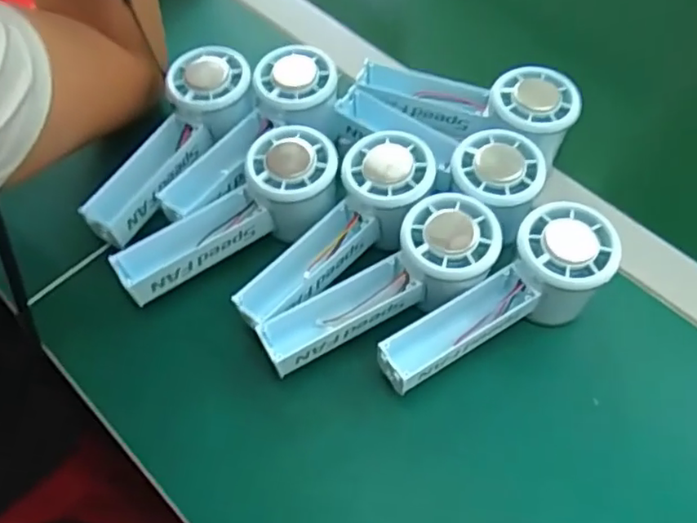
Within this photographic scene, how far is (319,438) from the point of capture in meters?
0.361

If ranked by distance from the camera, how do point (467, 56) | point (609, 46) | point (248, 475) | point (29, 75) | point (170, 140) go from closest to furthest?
point (29, 75) → point (248, 475) → point (170, 140) → point (609, 46) → point (467, 56)

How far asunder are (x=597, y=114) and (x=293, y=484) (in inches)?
41.94

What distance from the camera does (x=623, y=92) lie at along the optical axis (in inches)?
44.25

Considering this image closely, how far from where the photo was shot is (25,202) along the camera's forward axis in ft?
1.382

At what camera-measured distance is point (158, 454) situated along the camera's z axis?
1.156ft

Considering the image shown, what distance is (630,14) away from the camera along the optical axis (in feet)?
3.475

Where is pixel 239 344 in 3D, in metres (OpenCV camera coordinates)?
(-0.069, 0.053, 0.380)

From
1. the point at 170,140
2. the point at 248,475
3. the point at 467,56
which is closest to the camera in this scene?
the point at 248,475

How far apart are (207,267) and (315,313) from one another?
7.7 cm

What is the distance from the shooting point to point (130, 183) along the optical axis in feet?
1.333

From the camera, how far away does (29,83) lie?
309 mm

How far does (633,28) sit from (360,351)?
3.192 ft

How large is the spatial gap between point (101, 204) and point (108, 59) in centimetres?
9.0

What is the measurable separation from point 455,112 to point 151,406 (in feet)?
0.926

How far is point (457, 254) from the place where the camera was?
1.113ft

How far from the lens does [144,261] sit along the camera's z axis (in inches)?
14.93

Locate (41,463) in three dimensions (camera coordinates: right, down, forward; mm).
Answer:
(-335, 220, 655)

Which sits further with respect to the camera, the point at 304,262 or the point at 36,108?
the point at 304,262

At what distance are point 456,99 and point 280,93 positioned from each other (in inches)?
4.91

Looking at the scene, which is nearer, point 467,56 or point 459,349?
point 459,349

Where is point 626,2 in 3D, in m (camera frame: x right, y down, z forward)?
(0.487, -0.453, 1.055)

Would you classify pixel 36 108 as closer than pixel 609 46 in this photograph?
Yes
